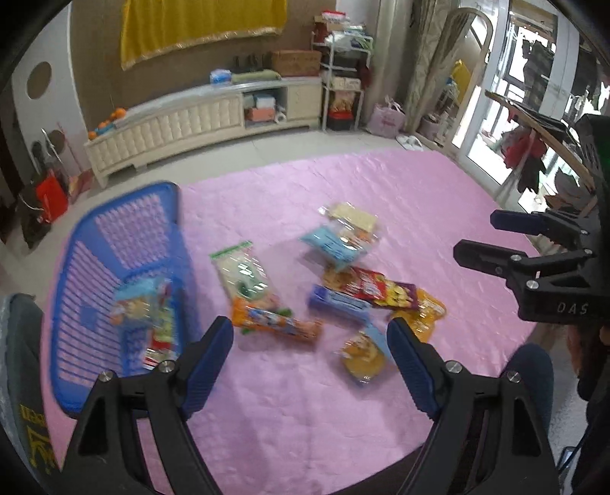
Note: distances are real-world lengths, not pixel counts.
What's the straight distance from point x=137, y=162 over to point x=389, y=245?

63.0 inches.

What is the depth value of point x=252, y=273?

12.0 inches.

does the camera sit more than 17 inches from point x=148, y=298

No.

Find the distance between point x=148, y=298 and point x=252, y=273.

5.7 inches.

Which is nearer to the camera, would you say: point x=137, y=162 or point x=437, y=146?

Point x=137, y=162.

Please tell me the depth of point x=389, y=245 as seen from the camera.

14.5 inches.

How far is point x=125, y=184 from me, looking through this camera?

43.8 inches.

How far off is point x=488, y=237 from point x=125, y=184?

70.3 inches.

